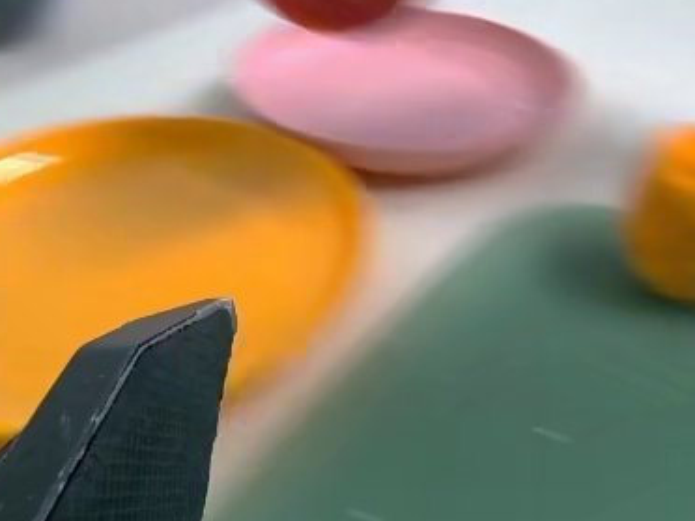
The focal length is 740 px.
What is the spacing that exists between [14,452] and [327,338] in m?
0.206

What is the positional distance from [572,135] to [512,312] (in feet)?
0.531

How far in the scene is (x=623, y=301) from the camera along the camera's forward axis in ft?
0.901

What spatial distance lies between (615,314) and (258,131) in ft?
0.607

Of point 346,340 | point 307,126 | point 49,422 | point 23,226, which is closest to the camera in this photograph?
point 49,422

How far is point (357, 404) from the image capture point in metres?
0.242

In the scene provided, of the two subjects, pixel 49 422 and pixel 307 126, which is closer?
pixel 49 422

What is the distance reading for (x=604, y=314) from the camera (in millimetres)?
270

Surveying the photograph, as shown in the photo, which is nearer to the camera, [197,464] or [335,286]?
[197,464]

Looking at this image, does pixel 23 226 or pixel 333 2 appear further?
pixel 23 226

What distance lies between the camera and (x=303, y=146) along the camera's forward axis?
34.0 cm

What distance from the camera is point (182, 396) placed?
0.084 meters

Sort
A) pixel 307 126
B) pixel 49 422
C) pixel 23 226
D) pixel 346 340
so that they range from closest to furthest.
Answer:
pixel 49 422 → pixel 346 340 → pixel 23 226 → pixel 307 126

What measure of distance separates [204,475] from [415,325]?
7.32 inches

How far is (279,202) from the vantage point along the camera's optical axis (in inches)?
13.06

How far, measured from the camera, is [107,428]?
0.221ft

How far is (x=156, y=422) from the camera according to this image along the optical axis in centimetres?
7.7

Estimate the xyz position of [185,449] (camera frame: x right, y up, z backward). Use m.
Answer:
(-0.018, -0.021, -0.084)

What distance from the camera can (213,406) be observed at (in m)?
0.093

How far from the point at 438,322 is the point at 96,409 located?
212 mm

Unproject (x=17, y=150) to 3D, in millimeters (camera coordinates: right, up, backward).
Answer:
(-148, 50, -346)

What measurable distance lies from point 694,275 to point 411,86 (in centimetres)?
23.1

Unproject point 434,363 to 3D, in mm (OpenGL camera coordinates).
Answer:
(31, -36, -255)
